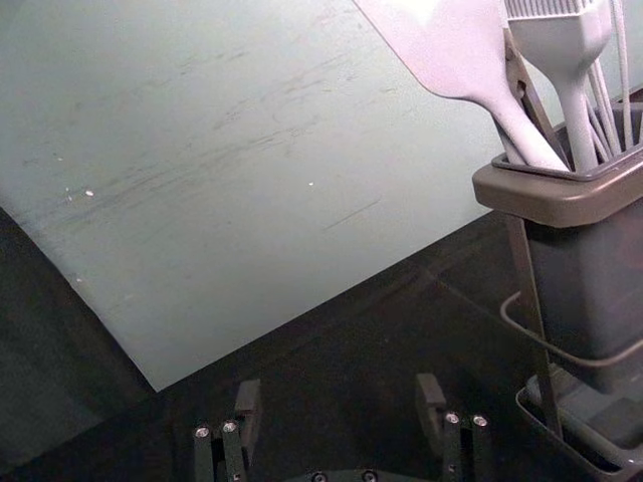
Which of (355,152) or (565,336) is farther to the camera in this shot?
(355,152)

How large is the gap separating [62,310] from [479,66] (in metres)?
0.655

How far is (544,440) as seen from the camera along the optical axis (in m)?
0.258

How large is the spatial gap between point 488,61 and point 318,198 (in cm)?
57.0

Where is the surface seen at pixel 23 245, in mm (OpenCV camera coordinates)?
(-433, 15, 566)

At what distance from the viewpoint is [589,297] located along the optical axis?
0.168m

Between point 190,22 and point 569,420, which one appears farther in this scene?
point 190,22

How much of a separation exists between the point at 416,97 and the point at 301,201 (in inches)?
11.24

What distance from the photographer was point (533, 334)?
21.5 centimetres

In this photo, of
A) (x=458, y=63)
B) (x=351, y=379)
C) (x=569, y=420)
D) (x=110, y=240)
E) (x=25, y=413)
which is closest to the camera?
(x=458, y=63)

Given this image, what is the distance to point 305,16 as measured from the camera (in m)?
0.628

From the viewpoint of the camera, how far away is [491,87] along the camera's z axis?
161mm

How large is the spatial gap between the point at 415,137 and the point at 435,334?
0.489 m

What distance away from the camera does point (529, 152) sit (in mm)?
165

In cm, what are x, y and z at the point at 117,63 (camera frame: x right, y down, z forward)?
(-29.7, -24.7, 56.4)

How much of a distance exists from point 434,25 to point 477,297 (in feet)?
0.924

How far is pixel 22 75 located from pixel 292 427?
22.67 inches

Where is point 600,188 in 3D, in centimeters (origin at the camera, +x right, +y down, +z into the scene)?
(9.7, -1.6, 13.7)

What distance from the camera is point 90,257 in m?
0.631

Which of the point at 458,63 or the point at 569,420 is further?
the point at 569,420

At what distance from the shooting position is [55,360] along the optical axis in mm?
576

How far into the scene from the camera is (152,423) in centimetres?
38.6

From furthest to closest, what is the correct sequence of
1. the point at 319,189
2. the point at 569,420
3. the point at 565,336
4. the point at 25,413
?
1. the point at 319,189
2. the point at 25,413
3. the point at 569,420
4. the point at 565,336
